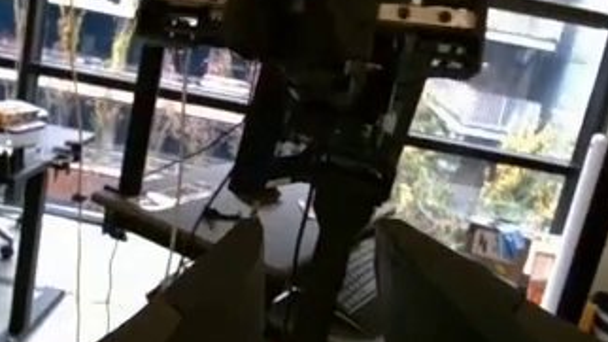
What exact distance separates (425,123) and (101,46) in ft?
6.446

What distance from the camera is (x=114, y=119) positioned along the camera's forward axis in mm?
3446

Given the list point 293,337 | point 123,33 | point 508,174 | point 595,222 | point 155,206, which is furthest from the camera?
point 508,174

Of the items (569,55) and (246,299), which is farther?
(569,55)

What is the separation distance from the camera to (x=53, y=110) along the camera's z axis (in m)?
3.473

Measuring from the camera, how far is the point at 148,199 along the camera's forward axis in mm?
1243

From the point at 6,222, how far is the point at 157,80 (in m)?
2.389

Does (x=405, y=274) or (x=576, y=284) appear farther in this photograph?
(x=576, y=284)

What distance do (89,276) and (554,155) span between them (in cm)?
273.4

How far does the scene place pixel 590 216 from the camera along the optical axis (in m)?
2.798

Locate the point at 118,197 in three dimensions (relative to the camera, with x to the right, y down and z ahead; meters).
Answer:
(-0.382, 0.054, 1.232)

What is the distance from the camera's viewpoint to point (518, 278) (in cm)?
351.9

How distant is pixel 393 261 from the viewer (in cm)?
9.5

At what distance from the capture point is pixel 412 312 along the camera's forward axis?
88mm

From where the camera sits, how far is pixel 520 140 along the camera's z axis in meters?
3.738

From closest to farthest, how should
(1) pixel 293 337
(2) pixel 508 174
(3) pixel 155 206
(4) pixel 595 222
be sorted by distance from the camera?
(1) pixel 293 337, (3) pixel 155 206, (4) pixel 595 222, (2) pixel 508 174

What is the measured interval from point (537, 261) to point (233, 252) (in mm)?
3727

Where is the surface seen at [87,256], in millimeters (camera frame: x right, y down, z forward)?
(-1118, 437, 3103)

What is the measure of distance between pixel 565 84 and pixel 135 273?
2.659 m

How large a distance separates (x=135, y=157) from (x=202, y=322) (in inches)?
48.99

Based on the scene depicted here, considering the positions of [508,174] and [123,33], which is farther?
[508,174]

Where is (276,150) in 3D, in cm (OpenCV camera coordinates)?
(-4.7, -3.5, 101.5)

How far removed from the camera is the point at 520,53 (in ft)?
11.877
